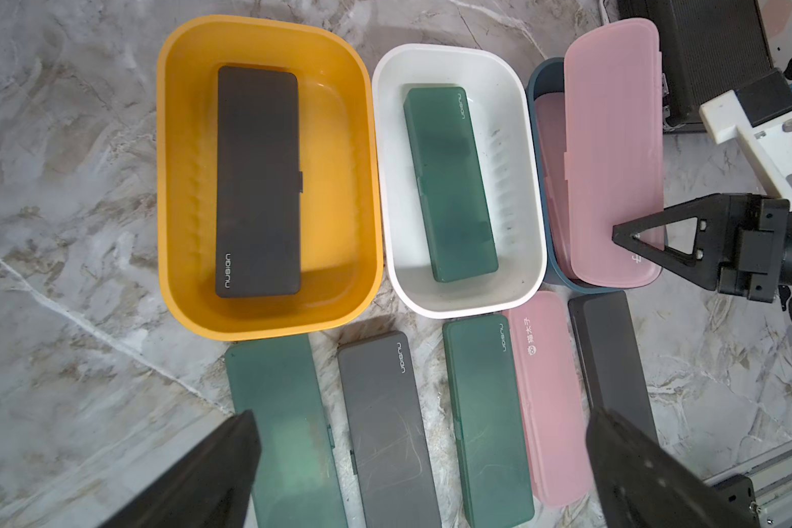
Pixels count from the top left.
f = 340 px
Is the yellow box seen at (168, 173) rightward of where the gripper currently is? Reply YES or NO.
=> NO
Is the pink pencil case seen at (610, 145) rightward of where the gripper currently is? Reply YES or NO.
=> YES
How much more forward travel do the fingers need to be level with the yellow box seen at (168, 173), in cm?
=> about 18.7cm
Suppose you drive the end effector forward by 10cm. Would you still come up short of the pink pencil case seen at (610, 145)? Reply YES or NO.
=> YES
